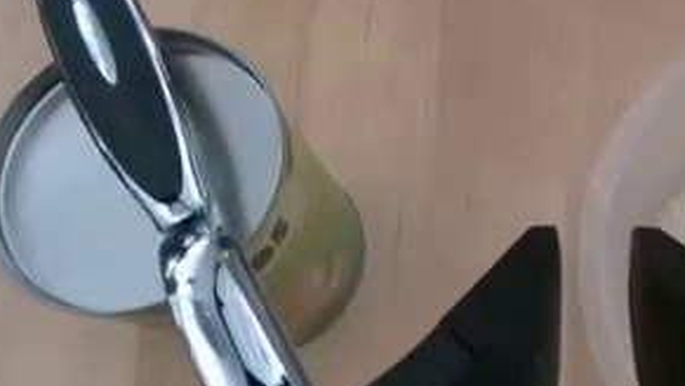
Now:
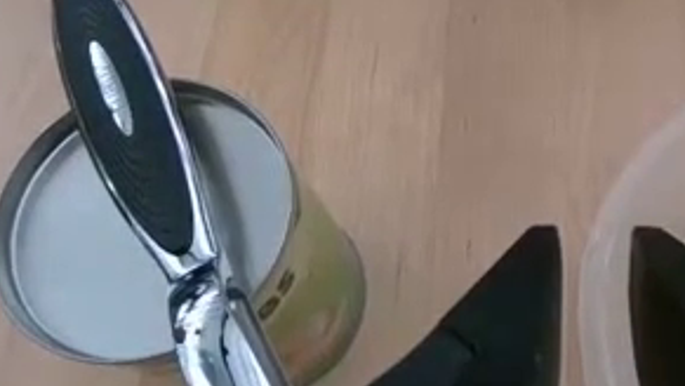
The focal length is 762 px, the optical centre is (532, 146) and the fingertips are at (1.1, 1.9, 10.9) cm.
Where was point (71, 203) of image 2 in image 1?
[60, 155]
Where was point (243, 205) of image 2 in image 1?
[234, 155]
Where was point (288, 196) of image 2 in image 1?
[279, 142]
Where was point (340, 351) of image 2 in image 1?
[340, 306]
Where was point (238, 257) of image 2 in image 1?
[230, 207]
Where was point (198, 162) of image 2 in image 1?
[185, 111]
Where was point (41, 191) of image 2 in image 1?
[29, 143]
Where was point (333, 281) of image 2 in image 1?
[329, 236]
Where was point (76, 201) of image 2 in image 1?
[64, 152]
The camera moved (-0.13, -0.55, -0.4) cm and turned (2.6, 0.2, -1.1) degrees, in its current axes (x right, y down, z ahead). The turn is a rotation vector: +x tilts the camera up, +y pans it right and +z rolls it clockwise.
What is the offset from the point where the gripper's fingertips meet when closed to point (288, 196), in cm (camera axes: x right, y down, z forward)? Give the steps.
Same point in image 1: (279, 142)
Lens distortion: small
Corrected for the turn = (279, 142) rotated by (-2.6, -0.2, 1.1) degrees = (276, 172)
Parallax in y = 172 - 196 = -24 px
Pixels from centre = 172 - 146 = 26 px
Depth = (focal length * move down - pixels from centre * move ahead) / parallax = (762 * (-0.55) - 26 * (-0.4)) / (-24) = (-419.1 - (-10.4)) / (-24) = -408.7 / (-24) = 17.0 cm
Right of the camera = (x - centre x) * depth / focal length = (288 - 532) * 17.0 / 762 = -5.4 cm
Down from the camera = (y - centre y) * depth / focal length = (196 - 146) * 17.0 / 762 = 1.1 cm
Offset = (right, down, depth) - fingertips = (-5.4, 1.1, 17.0) - (1.1, 1.9, 10.9) = (-6.5, -0.8, 6.1) cm
Between the fingers? no
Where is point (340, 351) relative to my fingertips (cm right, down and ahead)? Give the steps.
Same point in image 1: (340, 306)
Lens distortion: small, but the shift is too small to rely on once the turn is undone
Depth by eye ~ 24.3 cm
Right of the camera = (x - centre x) * depth / focal length = (340 - 532) * 24.3 / 762 = -6.1 cm
Down from the camera = (y - centre y) * depth / focal length = (351 - 146) * 24.3 / 762 = 6.5 cm
Offset = (right, down, depth) - fingertips = (-6.1, 6.5, 24.3) - (1.1, 1.9, 10.9) = (-7.2, 4.6, 13.4) cm
Between the fingers? no
